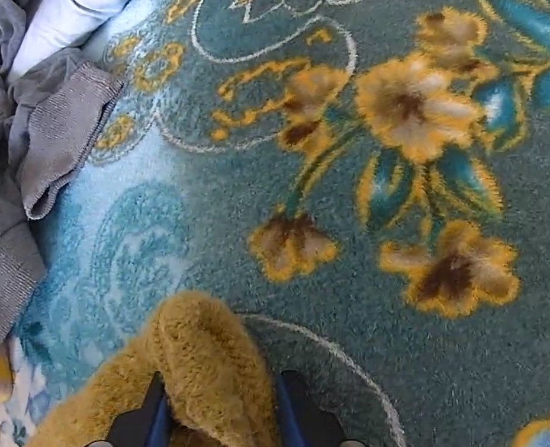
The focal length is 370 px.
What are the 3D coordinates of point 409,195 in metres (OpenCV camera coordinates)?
(0.042, -0.010, 0.109)

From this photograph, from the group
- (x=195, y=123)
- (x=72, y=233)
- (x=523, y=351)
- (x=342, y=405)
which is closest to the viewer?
(x=523, y=351)

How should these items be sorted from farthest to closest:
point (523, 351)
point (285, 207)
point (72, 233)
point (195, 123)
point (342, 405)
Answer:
point (72, 233)
point (195, 123)
point (285, 207)
point (342, 405)
point (523, 351)

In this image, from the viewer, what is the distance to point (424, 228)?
0.342 feet

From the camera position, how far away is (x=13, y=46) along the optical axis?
0.238 m

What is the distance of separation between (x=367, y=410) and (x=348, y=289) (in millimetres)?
38

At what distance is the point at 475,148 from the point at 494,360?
0.063 metres

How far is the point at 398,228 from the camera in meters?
0.108

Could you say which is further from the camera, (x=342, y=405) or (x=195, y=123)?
(x=195, y=123)

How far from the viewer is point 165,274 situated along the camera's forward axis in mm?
146

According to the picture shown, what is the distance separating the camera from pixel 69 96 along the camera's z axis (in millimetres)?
201

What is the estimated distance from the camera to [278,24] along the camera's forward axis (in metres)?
0.151

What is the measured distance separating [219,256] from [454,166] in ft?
0.294

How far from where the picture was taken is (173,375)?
91 mm

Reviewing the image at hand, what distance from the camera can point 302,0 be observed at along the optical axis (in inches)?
5.79

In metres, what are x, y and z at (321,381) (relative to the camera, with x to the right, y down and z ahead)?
(0.016, 0.049, 0.107)

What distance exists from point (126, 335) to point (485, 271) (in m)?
0.145

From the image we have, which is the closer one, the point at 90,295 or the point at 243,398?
the point at 243,398

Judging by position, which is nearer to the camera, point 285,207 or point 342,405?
point 342,405

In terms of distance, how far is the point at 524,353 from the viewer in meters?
0.081

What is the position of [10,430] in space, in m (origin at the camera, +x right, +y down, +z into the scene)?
(-0.204, 0.156, 0.192)

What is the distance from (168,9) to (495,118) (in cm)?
19.6

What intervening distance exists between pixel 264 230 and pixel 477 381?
0.087 meters
